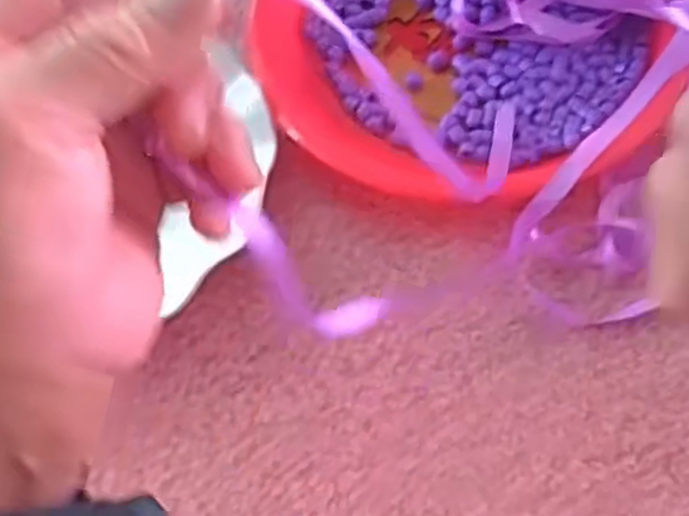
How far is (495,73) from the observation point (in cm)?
40.1

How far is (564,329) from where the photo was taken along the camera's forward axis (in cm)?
34.0

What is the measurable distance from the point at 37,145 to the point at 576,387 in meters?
0.23

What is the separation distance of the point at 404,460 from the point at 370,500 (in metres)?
0.02

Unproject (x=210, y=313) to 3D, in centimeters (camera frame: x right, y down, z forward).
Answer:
(-5.9, 2.8, 38.2)

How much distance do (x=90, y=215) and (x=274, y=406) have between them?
0.520 feet

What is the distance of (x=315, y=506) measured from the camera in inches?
12.88

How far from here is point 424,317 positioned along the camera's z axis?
0.36 metres

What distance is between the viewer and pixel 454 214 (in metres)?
0.38

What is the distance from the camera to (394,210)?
389 millimetres

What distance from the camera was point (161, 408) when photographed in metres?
0.36

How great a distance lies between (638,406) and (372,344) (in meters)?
0.12

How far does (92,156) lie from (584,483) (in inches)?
8.60

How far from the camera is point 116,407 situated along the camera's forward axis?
0.36 m

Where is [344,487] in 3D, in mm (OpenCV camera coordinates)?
(1, 98, 327)

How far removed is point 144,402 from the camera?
0.36 meters

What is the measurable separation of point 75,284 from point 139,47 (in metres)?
0.06

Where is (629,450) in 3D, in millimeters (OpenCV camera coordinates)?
(121, 82, 305)
